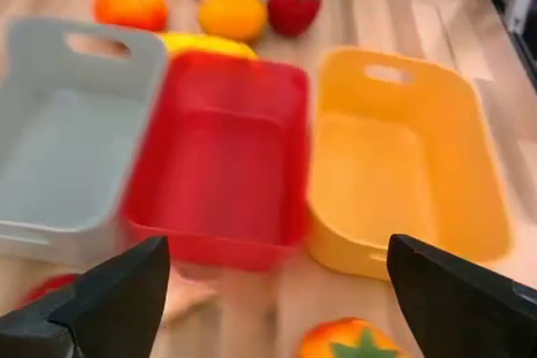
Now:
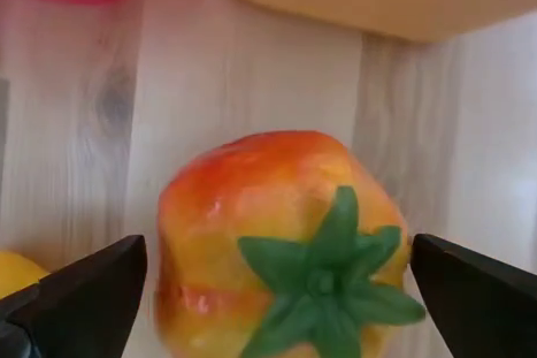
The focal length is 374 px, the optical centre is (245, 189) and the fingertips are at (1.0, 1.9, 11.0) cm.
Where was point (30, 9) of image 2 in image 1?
[232, 276]
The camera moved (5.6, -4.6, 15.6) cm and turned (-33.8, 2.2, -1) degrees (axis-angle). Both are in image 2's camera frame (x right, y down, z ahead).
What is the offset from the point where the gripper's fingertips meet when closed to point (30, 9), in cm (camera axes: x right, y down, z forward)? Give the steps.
In image 1: (232, 276)
Lens distortion: small
With the camera's turn undone = (232, 276) rotated by (33.8, -2.2, 1) degrees = (217, 47)
Shift in x = 217 - 30 = 187 px
Pixels from centre = 217 - 245 = -28 px
Depth = (focal length × move right - pixels from centre × move ahead) / shift = (374 × 5.6 - (-28) × 15.6) / 187 = (2094.4 - (-436.8)) / 187 = 2531.2 / 187 = 13.5 cm
Right of the camera ≈ -7.9 cm
Down from the camera ≈ -6.6 cm
Offset = (right, down, depth) - fingertips = (-7.9, -6.6, 13.5) - (1.0, 1.9, 11.0) = (-8.9, -8.5, 2.5) cm
Between the fingers? no
